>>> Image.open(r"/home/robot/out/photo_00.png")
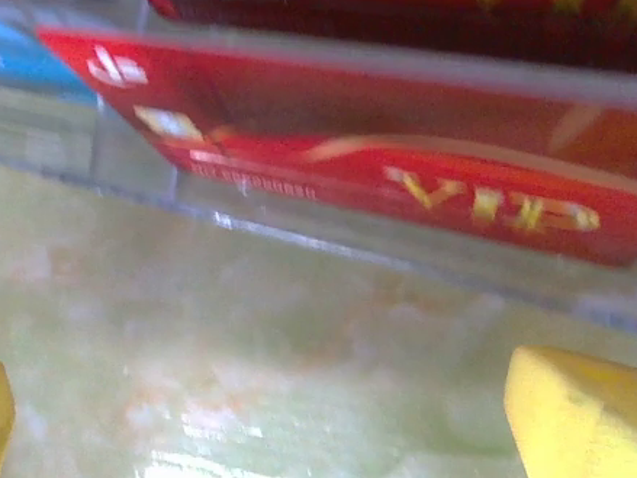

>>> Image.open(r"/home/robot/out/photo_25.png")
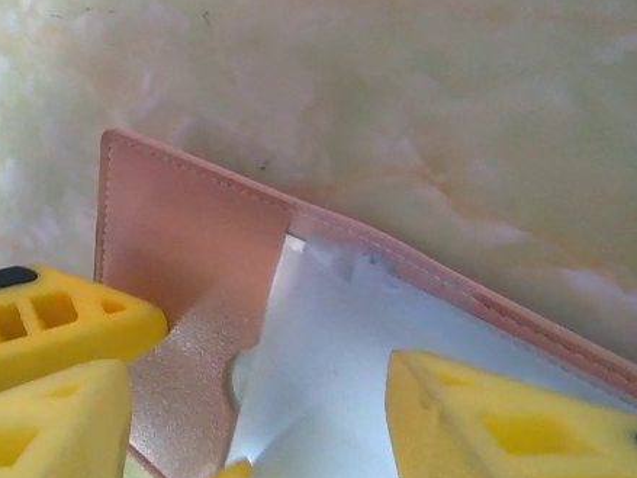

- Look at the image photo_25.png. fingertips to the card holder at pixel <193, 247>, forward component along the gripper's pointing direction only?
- 2.5 inches.
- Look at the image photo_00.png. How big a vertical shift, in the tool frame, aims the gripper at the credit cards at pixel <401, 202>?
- 0.9 inches up.
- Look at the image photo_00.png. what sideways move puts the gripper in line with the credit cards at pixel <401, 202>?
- 1.0 inches to the right.
